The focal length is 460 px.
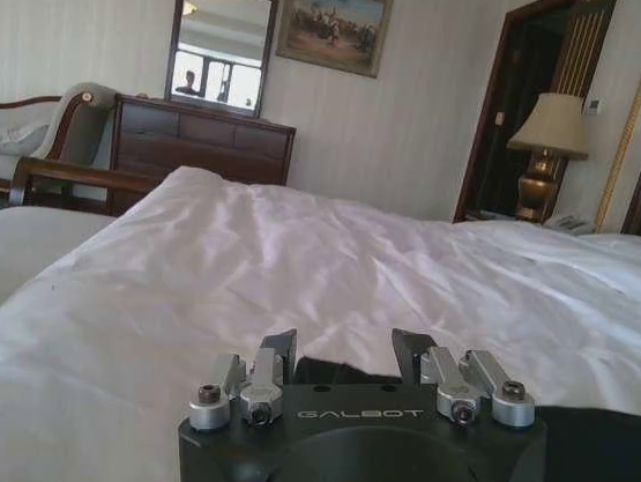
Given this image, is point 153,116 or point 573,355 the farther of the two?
point 153,116

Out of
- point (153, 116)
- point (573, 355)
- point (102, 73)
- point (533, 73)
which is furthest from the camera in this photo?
point (533, 73)

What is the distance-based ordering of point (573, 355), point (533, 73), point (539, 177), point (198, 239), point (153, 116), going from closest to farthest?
point (573, 355) < point (198, 239) < point (539, 177) < point (153, 116) < point (533, 73)

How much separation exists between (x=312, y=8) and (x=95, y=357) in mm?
3543

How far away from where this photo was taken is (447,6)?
3.550 meters

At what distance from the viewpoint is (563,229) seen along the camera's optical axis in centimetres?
230.6

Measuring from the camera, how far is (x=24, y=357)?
11.34 inches

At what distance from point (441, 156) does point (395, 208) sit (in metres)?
0.581

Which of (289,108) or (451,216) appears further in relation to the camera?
(451,216)

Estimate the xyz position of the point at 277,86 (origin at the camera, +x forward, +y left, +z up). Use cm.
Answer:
(346.8, 32.3, 117.8)

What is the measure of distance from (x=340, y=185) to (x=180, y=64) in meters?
1.499

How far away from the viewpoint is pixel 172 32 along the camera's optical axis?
3.191m

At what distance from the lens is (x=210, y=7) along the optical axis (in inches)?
126.43

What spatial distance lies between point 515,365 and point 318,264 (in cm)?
33.9

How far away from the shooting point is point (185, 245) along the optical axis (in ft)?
2.199

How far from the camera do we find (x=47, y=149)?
260.4 cm

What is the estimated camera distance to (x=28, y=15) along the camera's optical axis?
305.5 cm

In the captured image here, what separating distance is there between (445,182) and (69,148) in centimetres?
282.1

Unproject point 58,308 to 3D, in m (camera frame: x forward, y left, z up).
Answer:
(0.361, 0.208, -0.053)

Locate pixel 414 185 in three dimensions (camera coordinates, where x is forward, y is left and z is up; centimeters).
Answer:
(384.8, -79.1, 46.8)

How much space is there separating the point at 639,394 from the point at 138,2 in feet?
11.815

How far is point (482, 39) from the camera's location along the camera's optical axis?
3662 mm

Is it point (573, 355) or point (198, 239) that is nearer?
point (573, 355)
